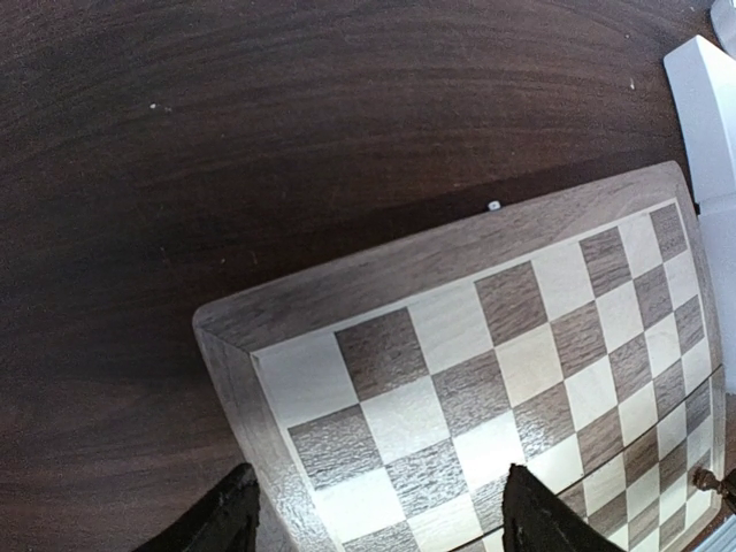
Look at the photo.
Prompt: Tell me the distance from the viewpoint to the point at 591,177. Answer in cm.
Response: Roughly 20.2 centimeters.

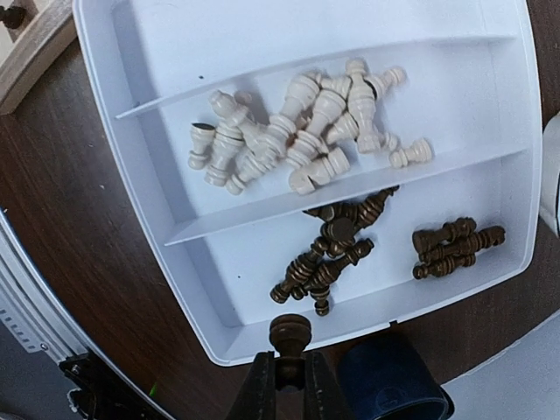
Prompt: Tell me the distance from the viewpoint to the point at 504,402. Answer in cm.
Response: Roughly 27.0 centimeters.

